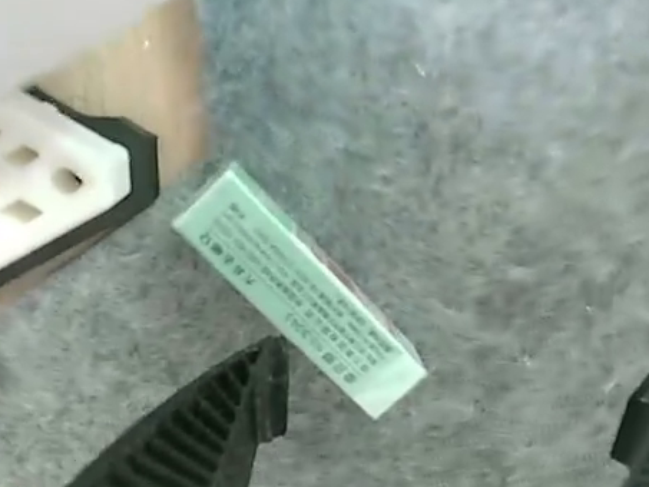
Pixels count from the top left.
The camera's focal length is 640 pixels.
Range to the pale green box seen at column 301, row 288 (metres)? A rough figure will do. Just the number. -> 0.13
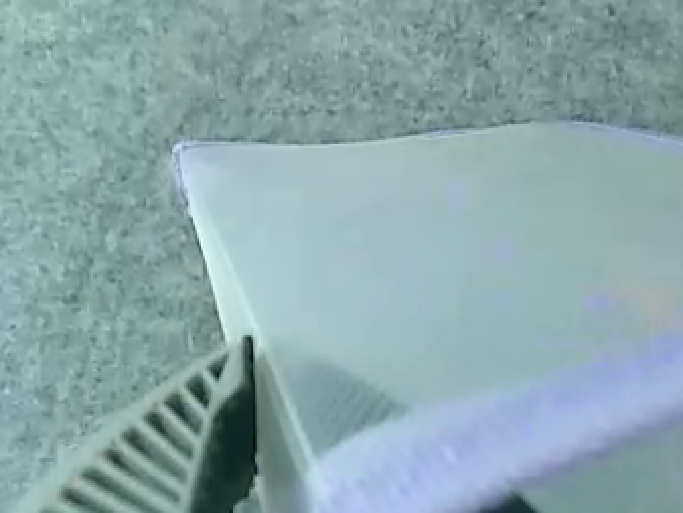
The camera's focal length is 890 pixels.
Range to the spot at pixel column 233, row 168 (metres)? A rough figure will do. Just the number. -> 0.26
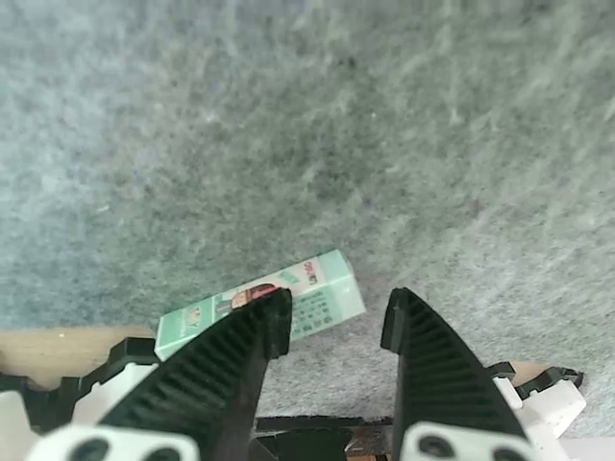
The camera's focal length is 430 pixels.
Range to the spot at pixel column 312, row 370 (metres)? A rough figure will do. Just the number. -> 0.17
